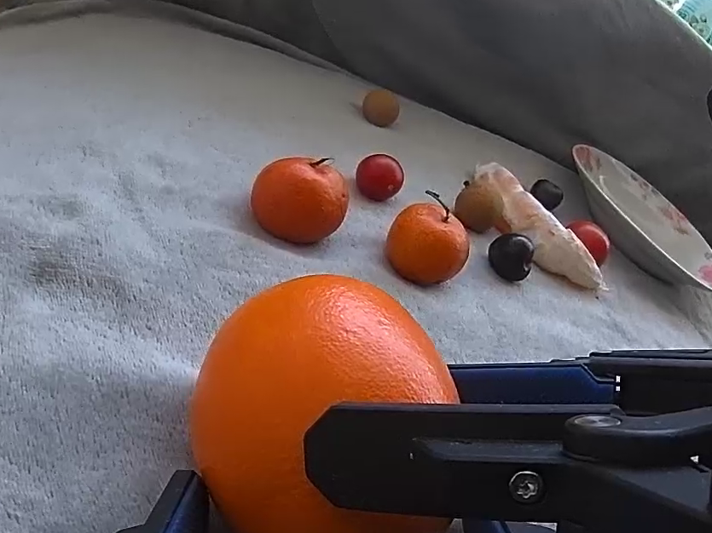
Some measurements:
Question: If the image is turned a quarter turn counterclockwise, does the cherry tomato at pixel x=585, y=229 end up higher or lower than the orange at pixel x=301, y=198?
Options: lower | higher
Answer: higher

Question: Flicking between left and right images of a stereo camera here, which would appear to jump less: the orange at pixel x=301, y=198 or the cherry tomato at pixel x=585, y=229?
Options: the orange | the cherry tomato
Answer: the cherry tomato

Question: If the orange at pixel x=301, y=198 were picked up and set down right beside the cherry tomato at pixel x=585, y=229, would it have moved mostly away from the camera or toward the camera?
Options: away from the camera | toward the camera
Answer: away from the camera

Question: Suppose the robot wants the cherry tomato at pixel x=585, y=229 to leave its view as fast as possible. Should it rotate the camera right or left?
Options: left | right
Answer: left

